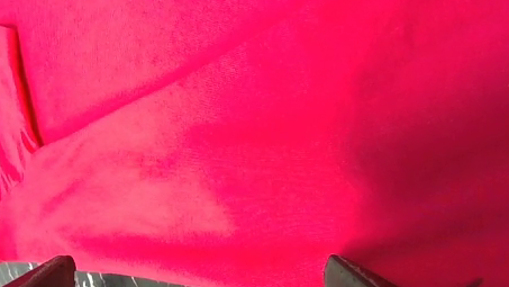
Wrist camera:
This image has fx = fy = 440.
Prompt: Determine whether the cloth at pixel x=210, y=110 is within 20 centimetres of the end-effector fingertips. True or false?
Response: true

